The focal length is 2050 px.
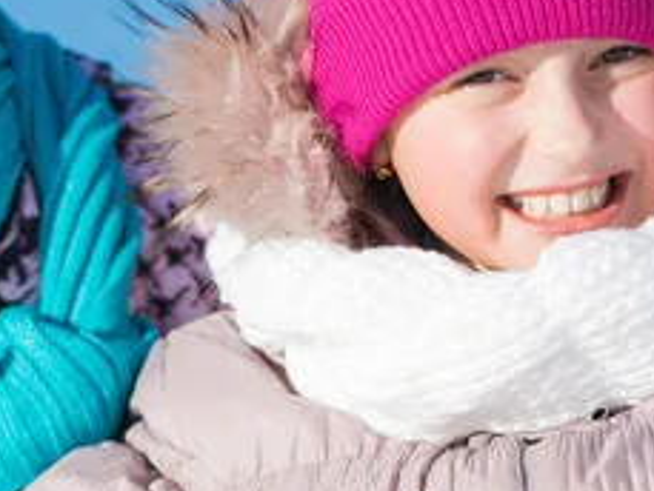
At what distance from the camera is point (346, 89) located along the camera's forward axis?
234 cm

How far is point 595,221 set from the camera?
225 centimetres

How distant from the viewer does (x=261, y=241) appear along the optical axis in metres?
2.37

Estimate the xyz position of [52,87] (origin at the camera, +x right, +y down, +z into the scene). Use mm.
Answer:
(-385, -222, 2864)

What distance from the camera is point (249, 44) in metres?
2.41

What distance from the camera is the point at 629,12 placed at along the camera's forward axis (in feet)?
7.30

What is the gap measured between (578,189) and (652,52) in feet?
0.60

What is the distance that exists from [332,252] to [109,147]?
1.89ft

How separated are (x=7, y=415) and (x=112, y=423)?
133mm

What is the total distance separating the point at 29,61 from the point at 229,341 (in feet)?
2.08

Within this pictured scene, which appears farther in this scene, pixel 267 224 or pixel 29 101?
pixel 29 101

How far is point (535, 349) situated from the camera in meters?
2.14

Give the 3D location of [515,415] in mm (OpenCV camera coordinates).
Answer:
(200, 180, 2187)

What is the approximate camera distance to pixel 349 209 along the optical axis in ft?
7.77

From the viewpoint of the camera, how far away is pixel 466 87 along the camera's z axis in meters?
2.26

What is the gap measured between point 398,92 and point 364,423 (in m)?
0.37

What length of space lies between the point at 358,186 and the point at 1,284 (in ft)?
1.97

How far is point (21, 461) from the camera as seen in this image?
254 cm

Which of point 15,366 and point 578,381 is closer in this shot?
point 578,381

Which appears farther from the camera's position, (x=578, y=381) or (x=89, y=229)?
(x=89, y=229)

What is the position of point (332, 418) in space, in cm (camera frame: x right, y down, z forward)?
(1, 19, 226)
